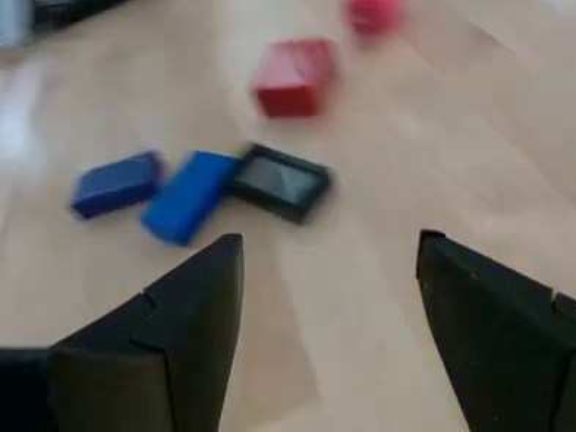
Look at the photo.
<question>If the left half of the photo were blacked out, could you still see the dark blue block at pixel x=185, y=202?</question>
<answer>No.</answer>
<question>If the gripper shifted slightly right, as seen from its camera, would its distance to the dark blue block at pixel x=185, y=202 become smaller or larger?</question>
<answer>Larger.</answer>
